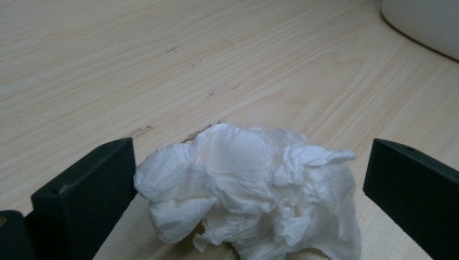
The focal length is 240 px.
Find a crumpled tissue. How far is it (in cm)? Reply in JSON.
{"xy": [251, 192], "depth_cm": 8.4}
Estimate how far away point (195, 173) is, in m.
0.09
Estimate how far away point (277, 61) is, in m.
0.20
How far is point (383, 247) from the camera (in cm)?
11.9
